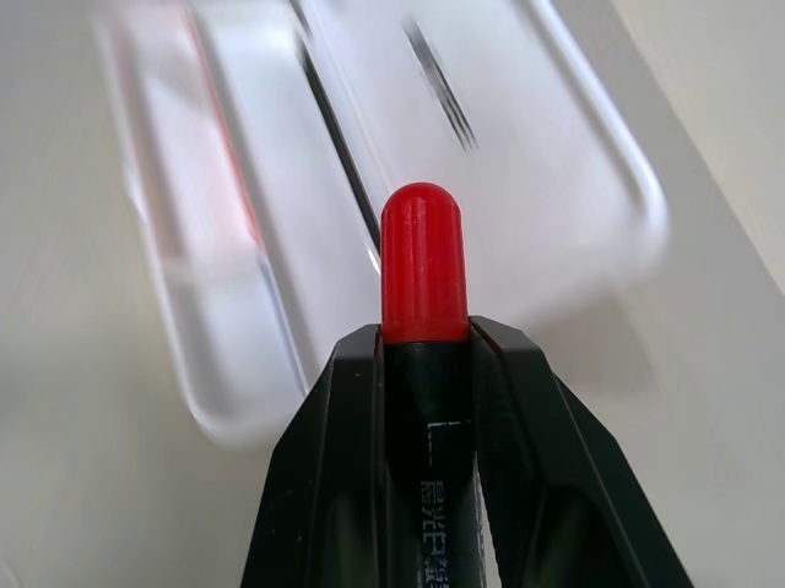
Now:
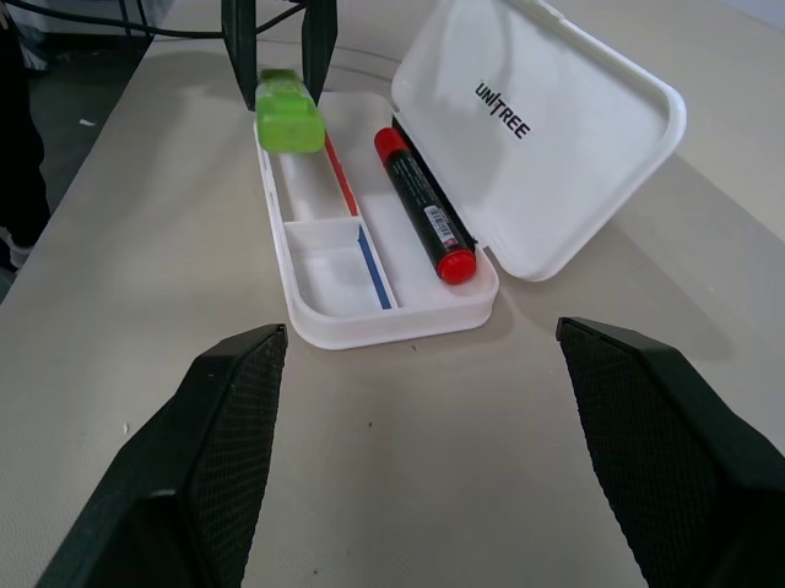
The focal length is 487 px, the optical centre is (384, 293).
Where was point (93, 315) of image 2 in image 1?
out of view
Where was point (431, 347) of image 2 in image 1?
hidden
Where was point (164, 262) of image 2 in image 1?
[20, 307]
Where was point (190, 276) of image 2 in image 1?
[58, 326]
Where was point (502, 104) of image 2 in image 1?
[439, 72]
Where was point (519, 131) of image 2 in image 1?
[458, 125]
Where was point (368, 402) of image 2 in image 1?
hidden
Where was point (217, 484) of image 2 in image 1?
on the gripper
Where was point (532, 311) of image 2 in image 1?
hidden
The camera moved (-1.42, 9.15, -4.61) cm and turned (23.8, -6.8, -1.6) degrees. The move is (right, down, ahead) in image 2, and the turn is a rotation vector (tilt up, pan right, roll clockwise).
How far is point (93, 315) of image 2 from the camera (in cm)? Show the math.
Same point in image 1: out of view, so can't triangulate
Estimated depth ≈ 19.9 cm
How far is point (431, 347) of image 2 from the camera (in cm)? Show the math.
Same point in image 1: hidden, so can't triangulate
Estimated depth ≈ 20.9 cm
